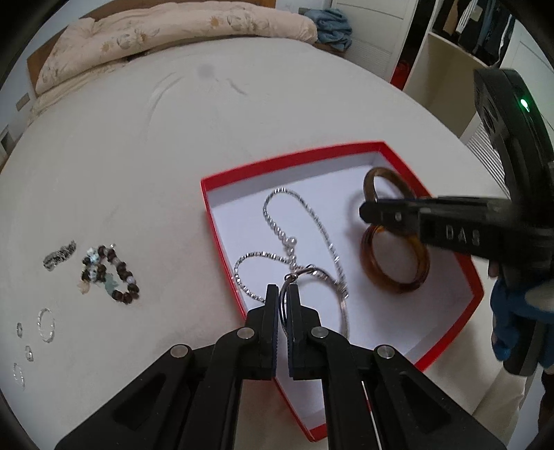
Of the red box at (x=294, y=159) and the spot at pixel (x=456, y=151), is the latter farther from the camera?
Yes.
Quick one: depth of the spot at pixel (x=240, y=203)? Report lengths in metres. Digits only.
0.191
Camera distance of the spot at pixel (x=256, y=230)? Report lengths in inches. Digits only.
7.1
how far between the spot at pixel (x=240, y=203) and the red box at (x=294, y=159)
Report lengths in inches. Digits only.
2.5
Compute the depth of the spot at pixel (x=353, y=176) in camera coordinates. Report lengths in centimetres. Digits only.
22.1
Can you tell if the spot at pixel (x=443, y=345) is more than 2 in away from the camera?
Yes.
